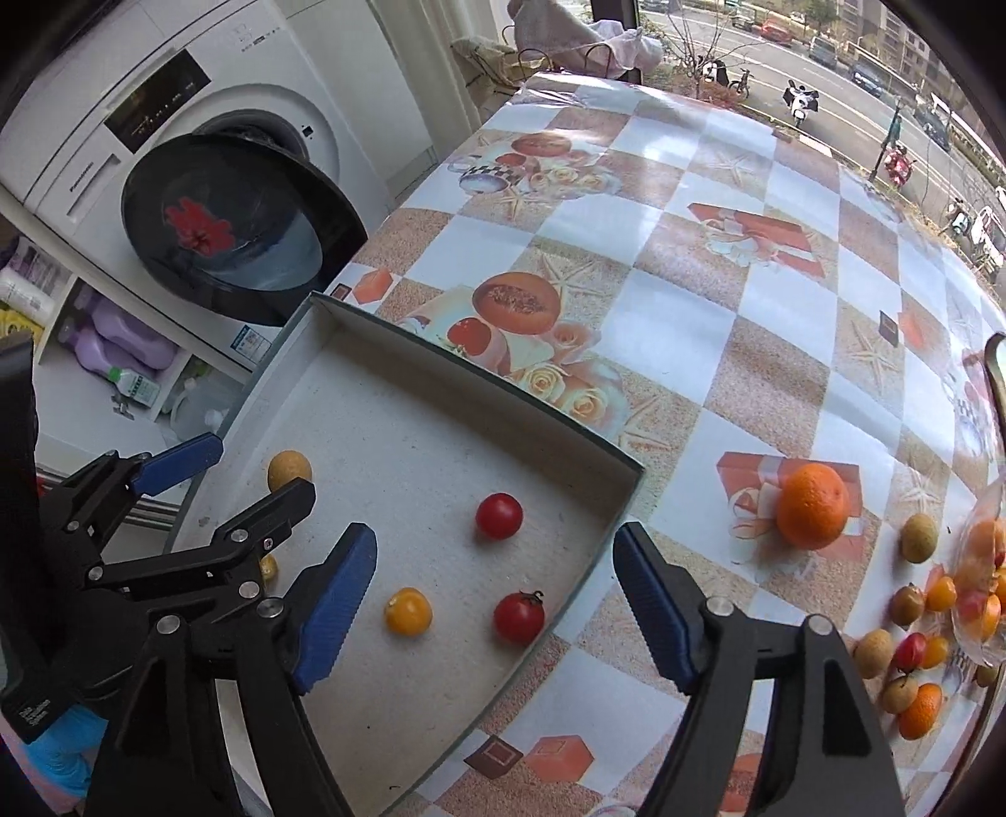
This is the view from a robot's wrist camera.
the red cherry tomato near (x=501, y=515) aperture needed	2.0 cm
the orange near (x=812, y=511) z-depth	11.7 cm
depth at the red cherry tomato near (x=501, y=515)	15.9 cm
